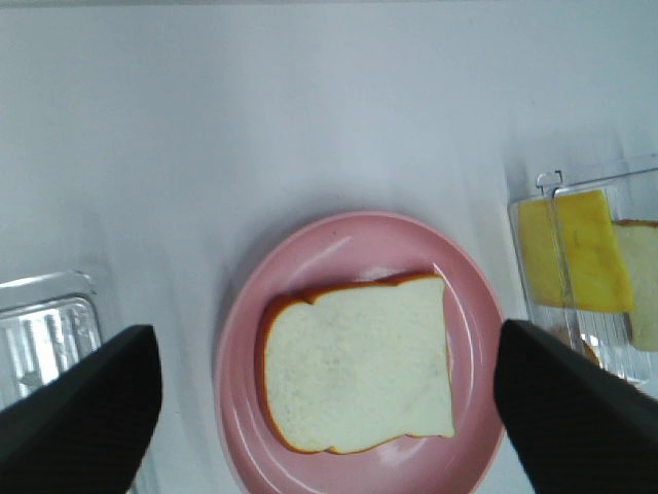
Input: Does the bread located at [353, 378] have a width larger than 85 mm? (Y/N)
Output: Y.
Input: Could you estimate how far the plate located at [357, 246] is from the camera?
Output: About 34.7 cm.
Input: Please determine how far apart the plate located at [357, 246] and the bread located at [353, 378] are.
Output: About 8.6 cm.
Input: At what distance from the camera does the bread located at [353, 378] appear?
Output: About 32.3 cm.
